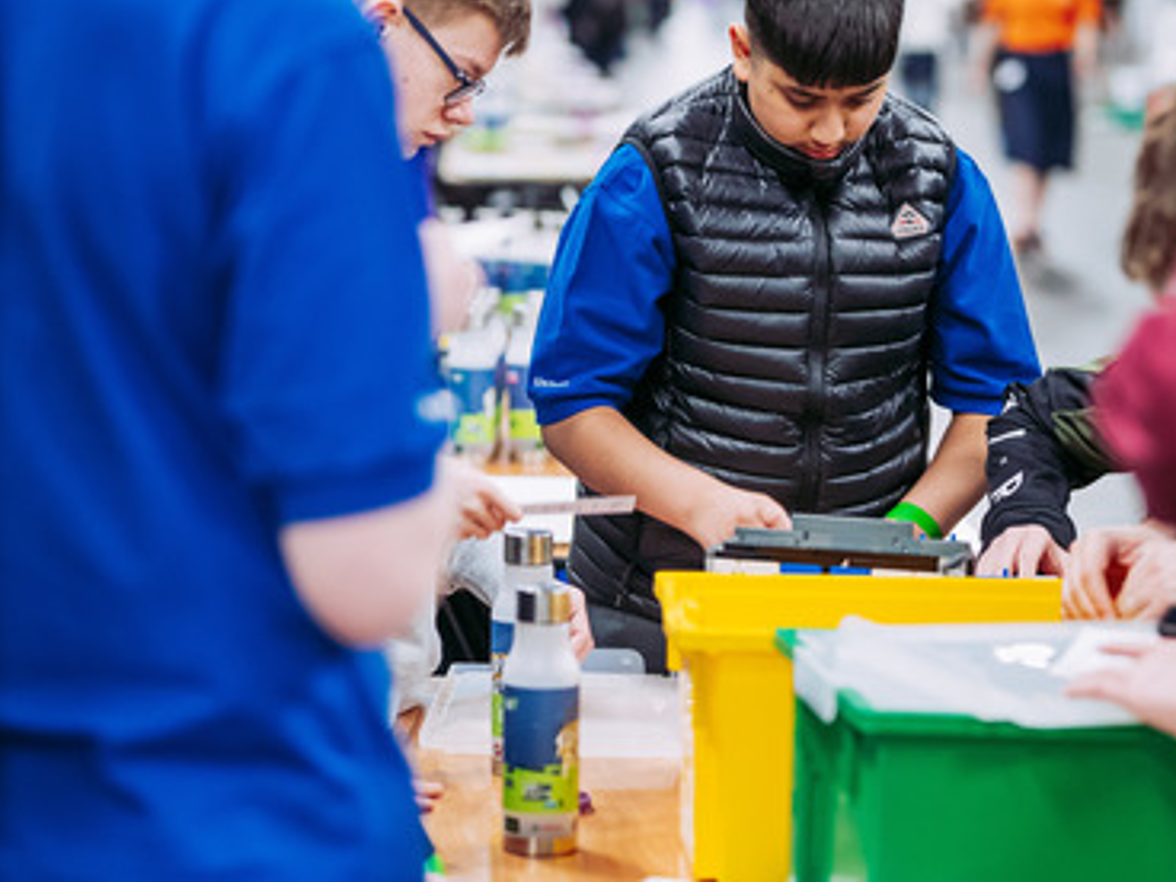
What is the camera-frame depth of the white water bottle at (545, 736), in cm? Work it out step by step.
Edges: (541, 582), (540, 857)
Physical size parallel to the image plane ≈ 26.7 cm
Size in the image = √((541 − 540)² + (857 − 582)²) = 275 px
Focal length ≈ 2240 px
Depth = focal length × physical size / size in the image = 2240 × 26.7 / 275 = 217.5 cm
